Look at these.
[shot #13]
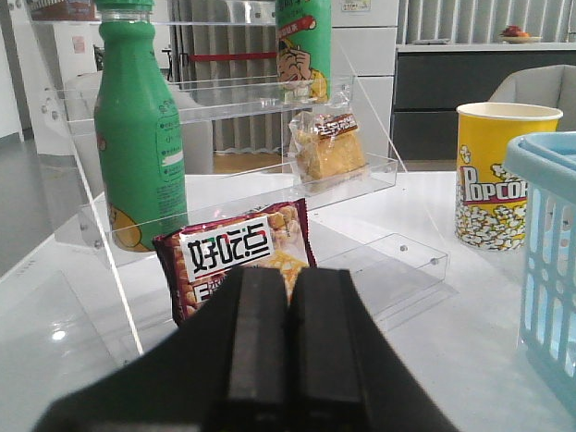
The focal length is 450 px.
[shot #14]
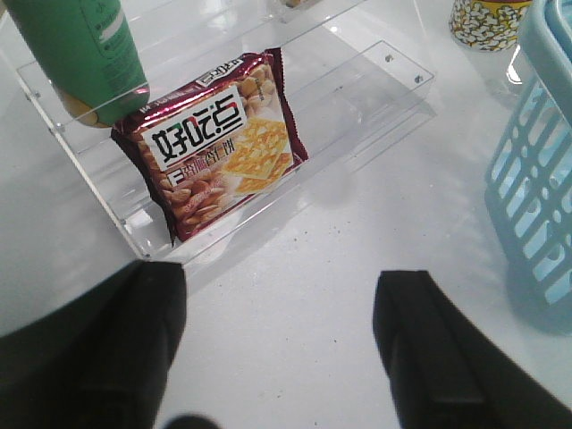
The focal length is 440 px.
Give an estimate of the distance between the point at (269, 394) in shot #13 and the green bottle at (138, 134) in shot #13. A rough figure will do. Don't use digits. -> thirty-one centimetres
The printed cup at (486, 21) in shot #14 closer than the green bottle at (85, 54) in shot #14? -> no
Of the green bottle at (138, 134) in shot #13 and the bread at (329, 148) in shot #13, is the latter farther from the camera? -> yes
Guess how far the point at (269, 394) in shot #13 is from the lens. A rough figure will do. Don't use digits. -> seven centimetres
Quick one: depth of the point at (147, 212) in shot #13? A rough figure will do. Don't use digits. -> thirty-seven centimetres
